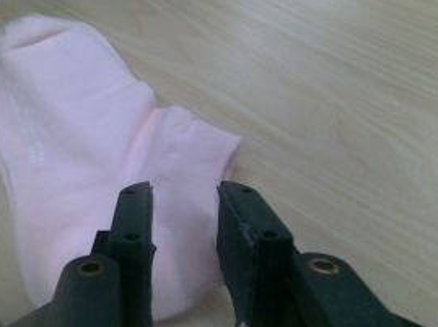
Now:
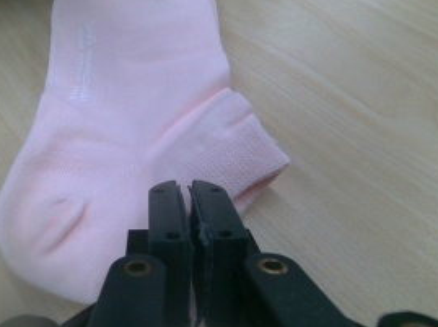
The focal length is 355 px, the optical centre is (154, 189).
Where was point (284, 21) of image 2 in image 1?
[207, 55]
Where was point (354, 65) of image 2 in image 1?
[269, 91]
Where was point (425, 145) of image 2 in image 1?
[331, 161]
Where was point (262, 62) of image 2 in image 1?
[187, 96]
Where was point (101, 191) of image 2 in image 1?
[41, 235]
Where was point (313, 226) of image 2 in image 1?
hidden
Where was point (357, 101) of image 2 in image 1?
[271, 125]
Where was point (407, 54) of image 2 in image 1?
[317, 76]
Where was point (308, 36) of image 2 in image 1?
[229, 67]
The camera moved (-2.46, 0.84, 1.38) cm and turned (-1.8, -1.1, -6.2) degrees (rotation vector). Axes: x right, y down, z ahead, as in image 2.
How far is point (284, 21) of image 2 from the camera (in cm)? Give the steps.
Match in image 1: (207, 55)
Lens distortion: small
Corrected for the turn = (207, 55) rotated by (1.8, 1.1, 6.2) degrees = (230, 49)
Disparity in x = 230 - 284 = -54 px
Pixels from centre = 230 - 154 = 76 px
Depth = (focal length * move right - pixels from centre * move ahead) / disparity = (355 * (-2.46) - 76 * 1.38) / (-54) = (-873.3 - 104.88) / (-54) = -978.18 / (-54) = 18.1 cm
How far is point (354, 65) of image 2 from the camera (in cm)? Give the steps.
Match in image 1: (269, 91)
Lens distortion: small
Corrected for the turn = (269, 91) rotated by (1.8, 1.1, 6.2) degrees = (288, 92)
Disparity in x = 288 - 354 = -66 px
Pixels from centre = 288 - 154 = 134 px
Depth = (focal length * move right - pixels from centre * move ahead) / disparity = (355 * (-2.46) - 134 * 1.38) / (-66) = (-873.3 - 184.92) / (-66) = -1058.22 / (-66) = 16.0 cm
